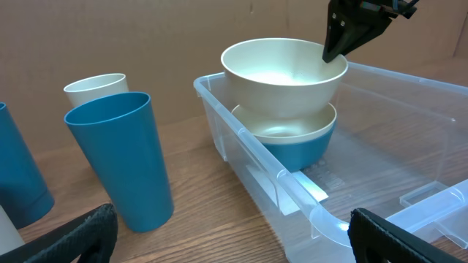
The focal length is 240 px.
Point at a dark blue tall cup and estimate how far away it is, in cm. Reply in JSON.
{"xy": [111, 124], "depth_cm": 23.0}
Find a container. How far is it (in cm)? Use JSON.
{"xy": [390, 170], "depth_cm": 36.0}
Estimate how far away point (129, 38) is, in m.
0.498
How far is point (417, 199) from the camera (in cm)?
30.7
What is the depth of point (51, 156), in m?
0.521
